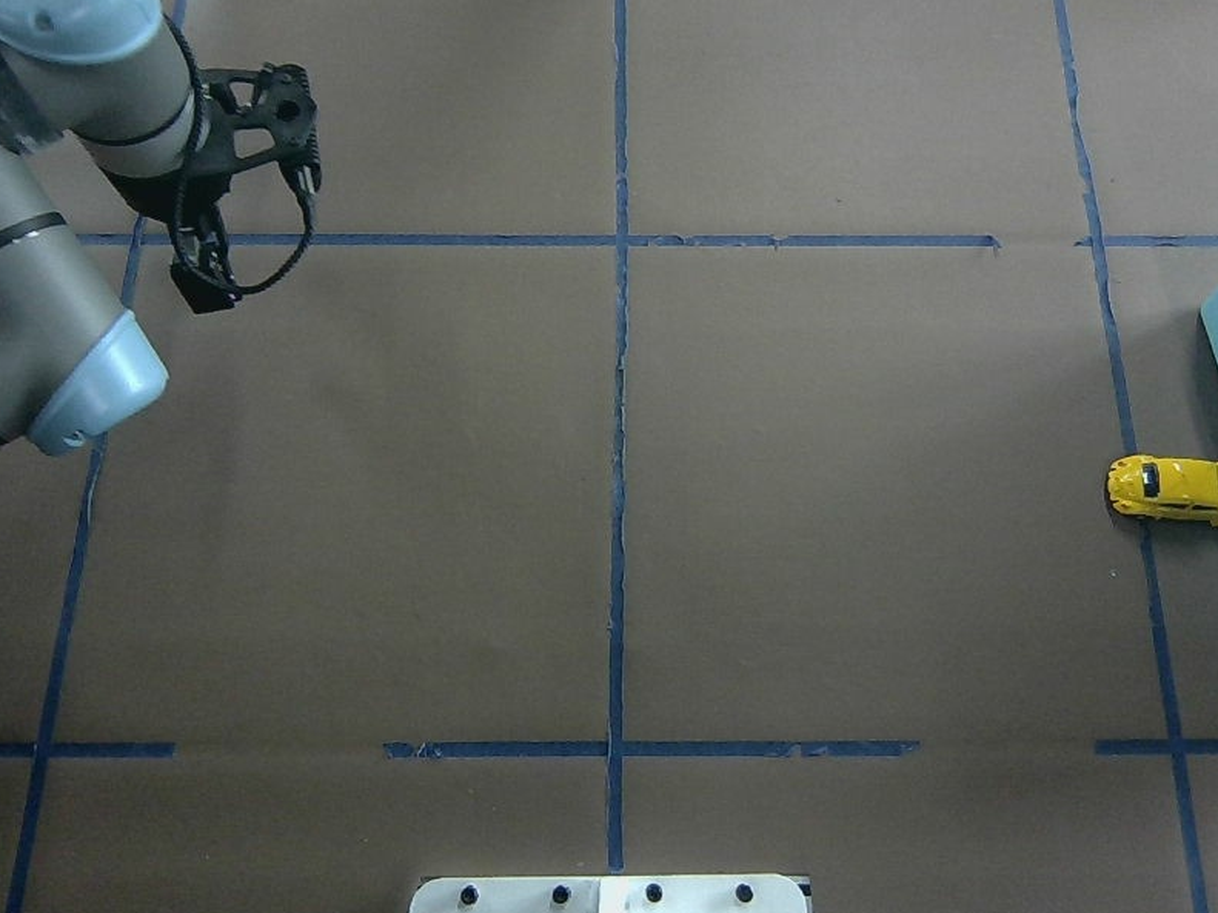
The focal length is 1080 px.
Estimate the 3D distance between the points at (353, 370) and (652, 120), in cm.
33.3
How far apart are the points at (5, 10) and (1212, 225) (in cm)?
87.2
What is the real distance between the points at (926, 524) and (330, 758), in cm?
46.5
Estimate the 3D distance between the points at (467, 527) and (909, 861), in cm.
38.9
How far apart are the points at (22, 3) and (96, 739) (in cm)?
50.8
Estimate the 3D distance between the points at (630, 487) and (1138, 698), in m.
0.395
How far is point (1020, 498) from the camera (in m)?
0.824
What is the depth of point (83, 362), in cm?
54.3
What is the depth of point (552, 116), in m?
0.941
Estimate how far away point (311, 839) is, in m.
0.734
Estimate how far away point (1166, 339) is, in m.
0.865
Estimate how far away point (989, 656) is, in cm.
78.4
